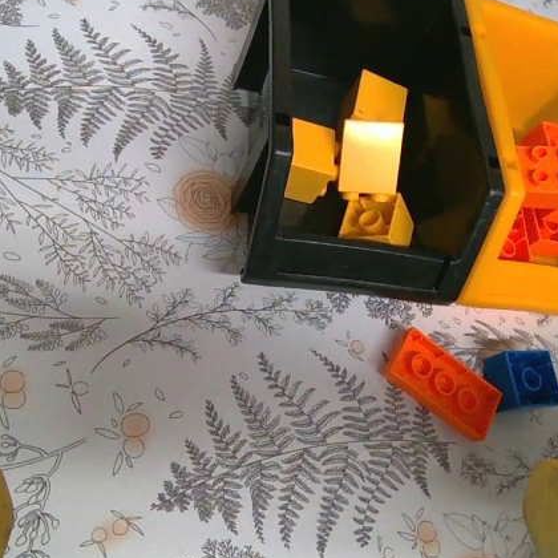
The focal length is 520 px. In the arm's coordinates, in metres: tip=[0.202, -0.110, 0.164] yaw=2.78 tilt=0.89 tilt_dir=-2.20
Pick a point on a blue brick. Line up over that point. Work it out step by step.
Blue brick: at (522, 376)
Spot straight below the gripper: (157, 505)
Gap right in the picture ≈ 0.192 m
Gap up in the picture ≈ 0.065 m
Picture right, in the arm's axes = (cos(yaw), sin(yaw)) = (cos(2.78), sin(2.78)) = (-0.935, 0.354)
Picture up, in the arm's axes = (-sin(yaw), cos(yaw)) = (-0.354, -0.935)
Move = gap right * picture right + gap up * picture up = 0.192 * (-0.935, 0.354) + 0.065 * (-0.354, -0.935) = (-0.203, 0.007) m
New position = tip + move = (0.202, -0.110) + (-0.203, 0.007) = (-0.001, -0.103) m
Length of the move = sqrt((-0.203)^2 + 0.007^2) = 0.203 m
Lined up to begin with (within 0.02 m)? 0.203 >= 0.02, so no
